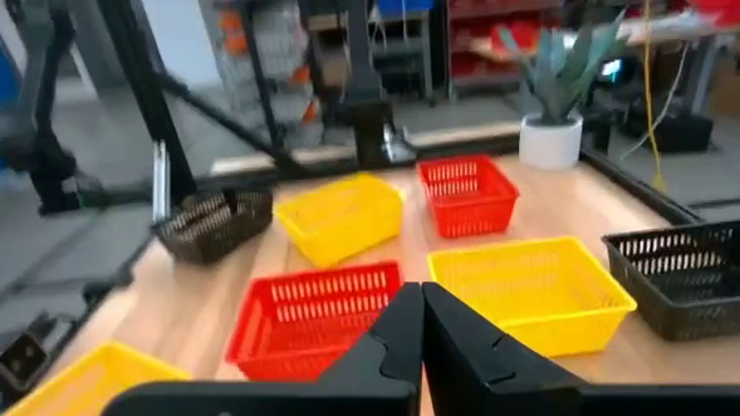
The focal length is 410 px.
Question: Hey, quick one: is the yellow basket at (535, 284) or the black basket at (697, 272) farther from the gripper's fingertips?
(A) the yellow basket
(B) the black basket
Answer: B

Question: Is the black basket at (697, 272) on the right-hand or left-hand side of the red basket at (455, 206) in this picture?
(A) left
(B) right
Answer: B

